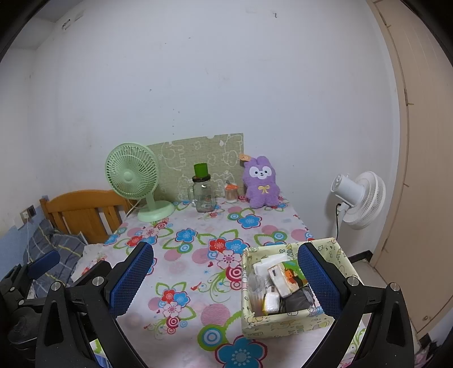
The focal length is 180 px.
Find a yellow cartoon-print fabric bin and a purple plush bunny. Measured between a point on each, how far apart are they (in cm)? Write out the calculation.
Yellow cartoon-print fabric bin: pixel (312, 318), depth: about 18.1 cm
Purple plush bunny: pixel (258, 177), depth: about 68.0 cm
Gap in the image plane: about 24.8 cm
Depth gap = 68.0 - 18.1 = 49.9 cm
Distance = sqrt(gap in the image plane^2 + depth gap^2) = sqrt(24.8^2 + 49.9^2) = 55.7 cm
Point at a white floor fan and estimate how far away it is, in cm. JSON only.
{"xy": [362, 196], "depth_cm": 61.0}
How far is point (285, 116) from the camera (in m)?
0.69
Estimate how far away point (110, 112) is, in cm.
65.1
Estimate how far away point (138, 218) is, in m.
0.68
